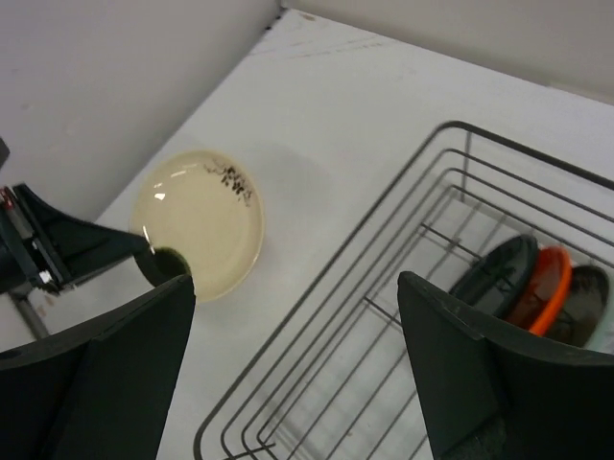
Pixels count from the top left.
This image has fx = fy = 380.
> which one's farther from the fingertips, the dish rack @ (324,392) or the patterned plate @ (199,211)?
dish rack
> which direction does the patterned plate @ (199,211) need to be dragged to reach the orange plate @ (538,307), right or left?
right
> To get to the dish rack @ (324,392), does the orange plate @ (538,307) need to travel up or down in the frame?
down
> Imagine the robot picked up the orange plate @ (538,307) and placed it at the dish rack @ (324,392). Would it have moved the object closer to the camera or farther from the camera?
farther
